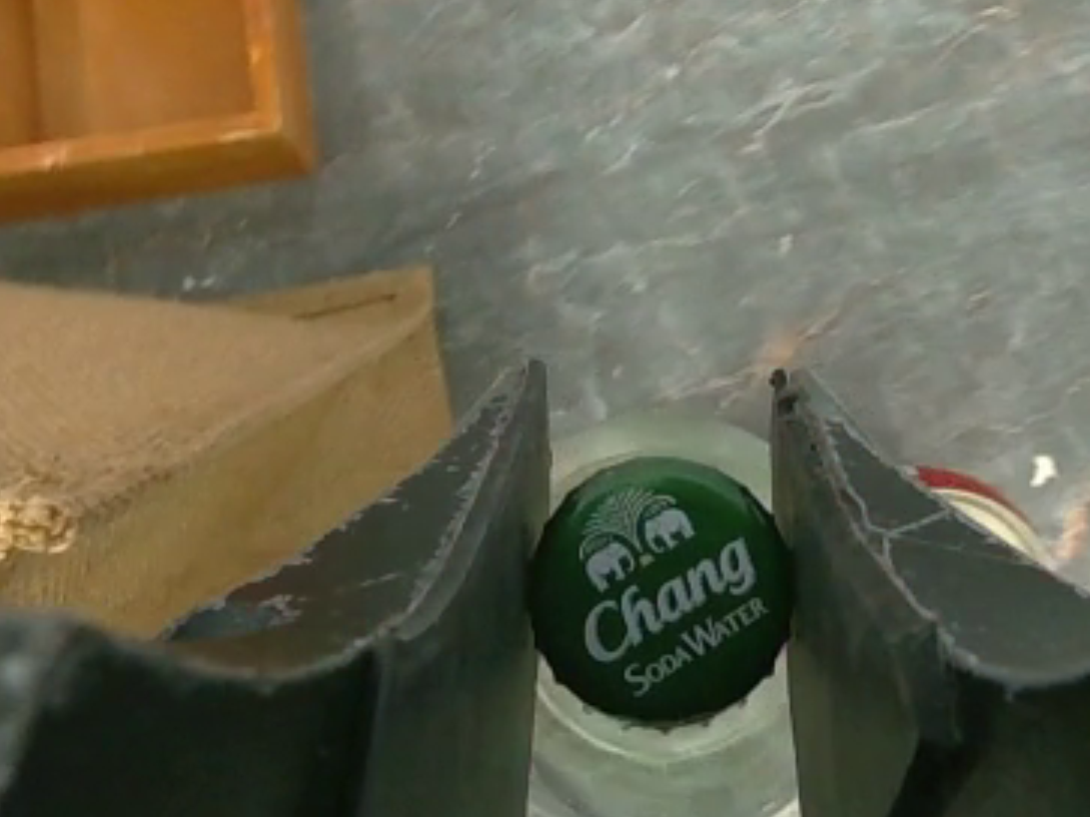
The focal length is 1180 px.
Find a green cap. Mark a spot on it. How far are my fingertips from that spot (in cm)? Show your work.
Where the fingertips would meet: pixel (663, 407), depth ≈ 14.9 cm
Green cap: pixel (662, 572), depth ≈ 11.6 cm
Ahead = object depth - fingertip depth = 11.6 - 14.9 = -3.3 cm
Right of the fingertips ≈ 0.0 cm
Down from the fingertips ≈ 1.3 cm
Total distance = √(ahead² + right² + down²) = √((-3.3)² + 0.0² + 1.3²) = 3.5 cm
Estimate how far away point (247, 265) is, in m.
0.382
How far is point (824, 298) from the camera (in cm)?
39.3
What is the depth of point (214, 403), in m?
0.200
